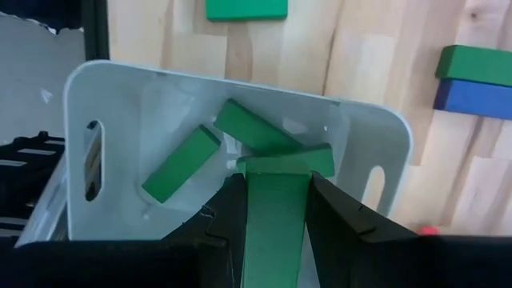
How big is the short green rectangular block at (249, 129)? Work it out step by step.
Actual size ≈ 6.0 cm
Edges: (220, 111), (284, 151)
Apparent size = √((284 - 220)² + (151 - 111)²) = 75 px
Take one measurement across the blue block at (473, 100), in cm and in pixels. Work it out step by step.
Actual size ≈ 2.3 cm
Edges: (472, 113), (476, 82)
Apparent size = √((476 - 472)² + (113 - 82)²) = 31 px
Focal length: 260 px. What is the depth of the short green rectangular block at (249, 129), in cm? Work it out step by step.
Distance = focal length · actual size / apparent size = 260 · 6.0 / 75 = 20.8 cm
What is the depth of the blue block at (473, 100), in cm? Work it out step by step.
Distance = focal length · actual size / apparent size = 260 · 2.3 / 31 = 19.3 cm
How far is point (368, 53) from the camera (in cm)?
20.5
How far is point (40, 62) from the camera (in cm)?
104.6
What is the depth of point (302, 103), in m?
0.214
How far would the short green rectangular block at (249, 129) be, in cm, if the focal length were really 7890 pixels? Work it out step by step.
Distance = focal length · actual size / apparent size = 7890 · 6.0 / 75 = 631.2 cm
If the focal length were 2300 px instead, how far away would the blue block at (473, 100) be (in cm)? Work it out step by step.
Distance = focal length · actual size / apparent size = 2300 · 2.3 / 31 = 170.6 cm
